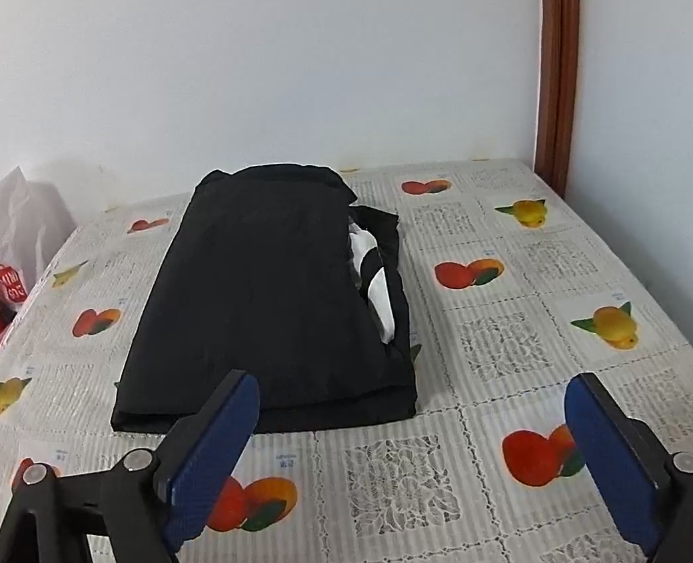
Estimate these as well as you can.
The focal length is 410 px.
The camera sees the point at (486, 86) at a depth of 65 cm.
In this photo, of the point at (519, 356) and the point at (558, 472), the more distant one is the point at (519, 356).
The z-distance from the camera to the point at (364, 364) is 31 cm.
